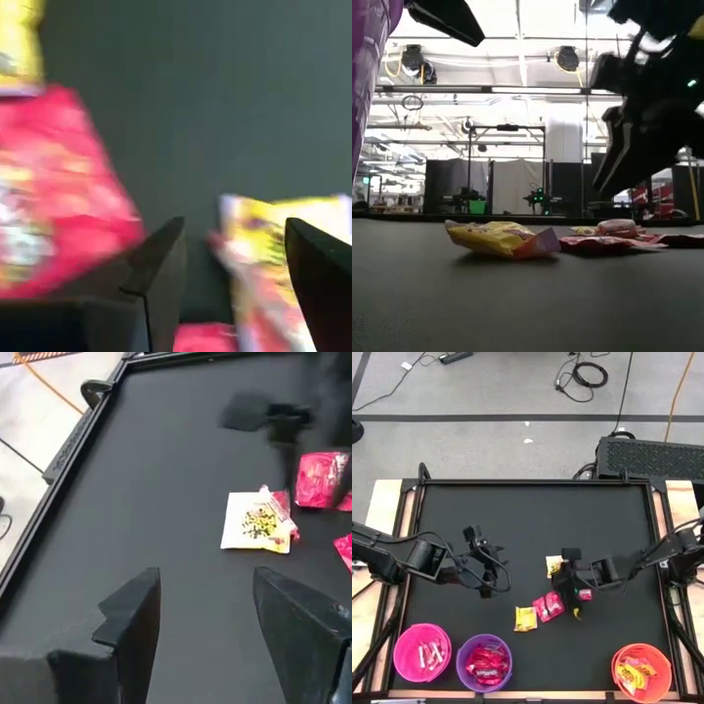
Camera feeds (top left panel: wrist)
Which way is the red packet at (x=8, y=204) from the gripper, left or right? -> Left
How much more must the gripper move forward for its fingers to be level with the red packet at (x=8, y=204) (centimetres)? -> 2.5 centimetres
